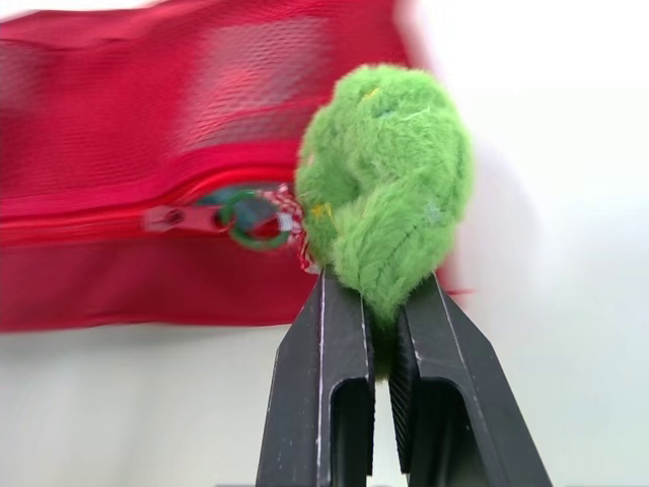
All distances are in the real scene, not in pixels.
The vector from point <402, 302> to point <444, 394> has a length of 1.6 centimetres.
Judging by eye, point <400, 445> is 6.9 centimetres from the camera.
The distance from the camera to point <402, 302> is 6.8 centimetres.
The distance between the lens and point <408, 236> is 6.7 centimetres.
